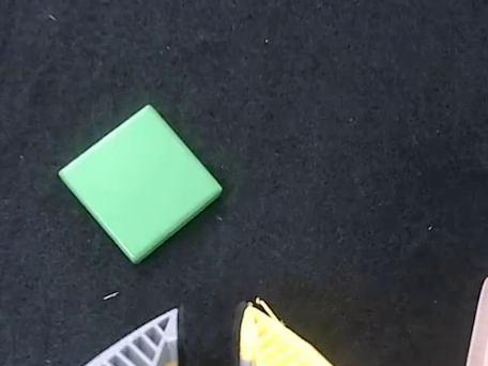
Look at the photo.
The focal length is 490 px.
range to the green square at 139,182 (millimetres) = 139
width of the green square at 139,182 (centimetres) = 3.4
